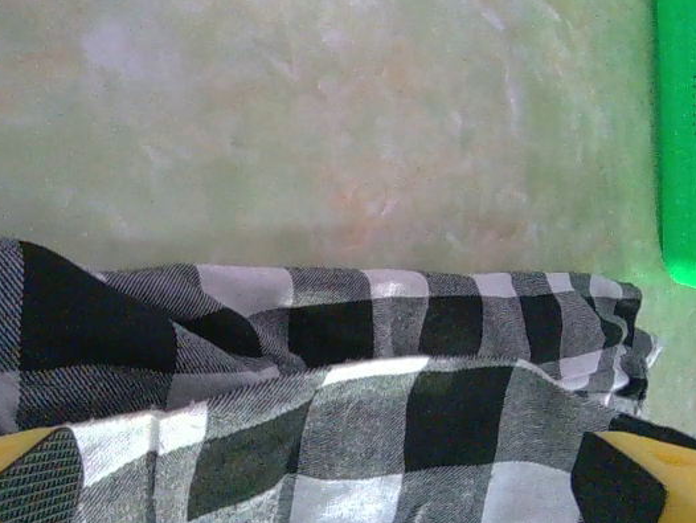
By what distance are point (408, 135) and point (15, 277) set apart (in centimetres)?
18.5

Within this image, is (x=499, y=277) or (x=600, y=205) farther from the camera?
(x=600, y=205)

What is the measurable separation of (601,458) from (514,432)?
11.9 cm

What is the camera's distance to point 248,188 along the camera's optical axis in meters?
0.197

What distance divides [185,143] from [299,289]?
67 mm

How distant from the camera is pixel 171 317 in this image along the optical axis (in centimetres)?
15.7

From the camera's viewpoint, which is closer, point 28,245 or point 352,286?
point 28,245

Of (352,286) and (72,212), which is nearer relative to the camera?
(72,212)

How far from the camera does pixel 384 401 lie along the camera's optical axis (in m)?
0.177

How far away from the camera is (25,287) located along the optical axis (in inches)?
4.82

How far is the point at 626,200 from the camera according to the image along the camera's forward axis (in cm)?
42.2

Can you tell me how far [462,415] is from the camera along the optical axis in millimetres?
192

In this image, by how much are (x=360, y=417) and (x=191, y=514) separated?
0.060 m

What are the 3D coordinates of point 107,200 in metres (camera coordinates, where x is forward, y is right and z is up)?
(0.164, -0.078, 0.020)

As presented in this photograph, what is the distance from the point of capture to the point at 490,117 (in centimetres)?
29.9

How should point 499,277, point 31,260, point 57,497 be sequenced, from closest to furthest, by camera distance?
1. point 57,497
2. point 31,260
3. point 499,277

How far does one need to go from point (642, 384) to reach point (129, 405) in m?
0.368

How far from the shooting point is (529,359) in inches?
11.21

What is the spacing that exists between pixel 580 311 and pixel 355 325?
177 mm

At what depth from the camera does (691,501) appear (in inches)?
2.66

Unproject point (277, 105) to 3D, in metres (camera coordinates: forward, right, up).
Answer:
(0.205, -0.028, 0.062)

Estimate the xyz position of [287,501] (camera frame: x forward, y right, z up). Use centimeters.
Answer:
(16.9, -2.0, -7.9)

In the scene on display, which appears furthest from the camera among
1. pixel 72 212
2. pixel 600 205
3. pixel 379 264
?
pixel 600 205
